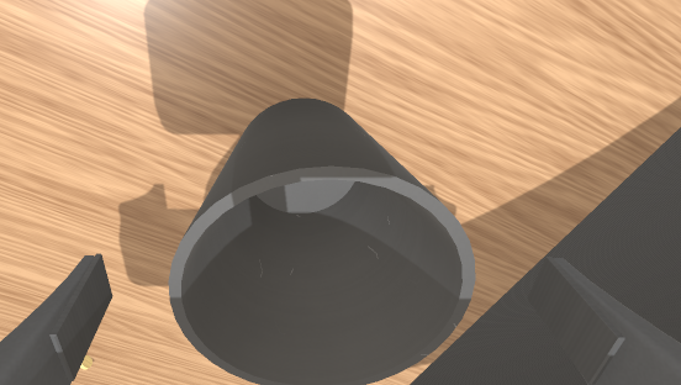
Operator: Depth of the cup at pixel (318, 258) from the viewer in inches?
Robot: The cup at pixel (318, 258) lies at roughly 6.2 in from the camera.
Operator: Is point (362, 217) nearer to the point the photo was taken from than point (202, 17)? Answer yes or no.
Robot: no
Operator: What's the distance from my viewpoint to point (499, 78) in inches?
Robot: The depth of point (499, 78) is 6.5 in.
